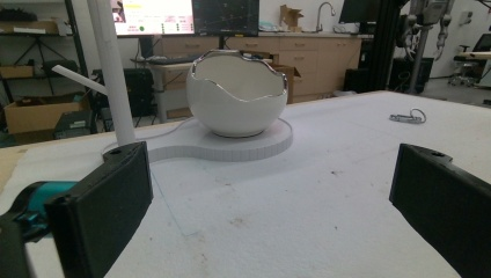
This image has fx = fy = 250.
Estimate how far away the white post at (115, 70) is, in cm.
25.0
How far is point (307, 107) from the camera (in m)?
0.54
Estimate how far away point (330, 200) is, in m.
0.23
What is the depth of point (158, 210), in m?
0.21
